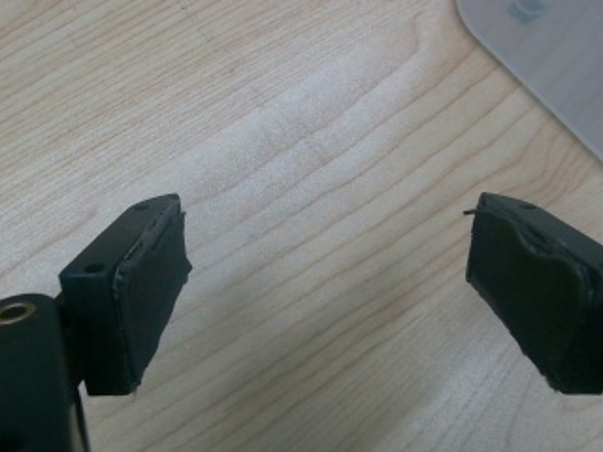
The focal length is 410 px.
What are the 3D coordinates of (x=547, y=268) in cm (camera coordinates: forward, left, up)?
(7.5, -4.5, -0.8)

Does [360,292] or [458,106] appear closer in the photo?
[360,292]

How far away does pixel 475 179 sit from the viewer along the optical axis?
0.444 feet

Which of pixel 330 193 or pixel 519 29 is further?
pixel 519 29

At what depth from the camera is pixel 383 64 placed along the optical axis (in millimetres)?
147

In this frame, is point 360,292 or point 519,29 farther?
point 519,29

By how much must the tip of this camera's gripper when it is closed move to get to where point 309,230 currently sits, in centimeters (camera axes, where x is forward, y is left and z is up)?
(1.7, 0.6, 0.1)

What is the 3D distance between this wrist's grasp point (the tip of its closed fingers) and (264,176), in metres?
0.035

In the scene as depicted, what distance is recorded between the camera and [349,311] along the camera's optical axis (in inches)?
4.79

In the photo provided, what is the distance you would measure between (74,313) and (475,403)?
106 mm

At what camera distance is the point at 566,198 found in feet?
0.441

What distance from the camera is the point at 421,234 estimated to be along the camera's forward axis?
0.424 ft

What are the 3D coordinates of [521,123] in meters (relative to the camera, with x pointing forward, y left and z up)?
(0.142, -0.076, 0.036)

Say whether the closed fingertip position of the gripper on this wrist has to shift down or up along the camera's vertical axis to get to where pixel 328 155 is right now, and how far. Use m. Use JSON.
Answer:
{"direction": "up", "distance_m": 0.025}

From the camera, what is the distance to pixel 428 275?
0.126 metres

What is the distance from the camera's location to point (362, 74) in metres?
0.146

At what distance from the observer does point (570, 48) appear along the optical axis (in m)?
0.151

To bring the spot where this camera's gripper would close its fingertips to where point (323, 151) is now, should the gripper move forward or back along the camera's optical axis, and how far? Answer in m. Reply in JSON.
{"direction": "forward", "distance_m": 0.025}

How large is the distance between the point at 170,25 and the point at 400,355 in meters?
0.139

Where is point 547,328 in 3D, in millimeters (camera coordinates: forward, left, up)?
(76, -46, -19)

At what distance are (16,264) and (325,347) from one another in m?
0.096

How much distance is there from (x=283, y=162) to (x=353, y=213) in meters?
0.028

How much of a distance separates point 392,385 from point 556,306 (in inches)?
2.23

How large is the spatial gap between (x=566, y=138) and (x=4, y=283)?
18.7cm

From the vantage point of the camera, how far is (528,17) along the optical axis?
0.155 metres
